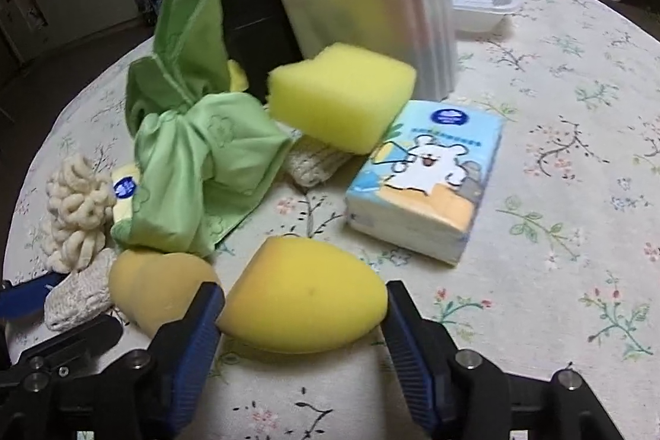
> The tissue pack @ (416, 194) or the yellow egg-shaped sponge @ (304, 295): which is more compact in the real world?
The yellow egg-shaped sponge
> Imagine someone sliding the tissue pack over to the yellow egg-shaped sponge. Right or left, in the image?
Left
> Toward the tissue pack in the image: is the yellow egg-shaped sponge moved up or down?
Up
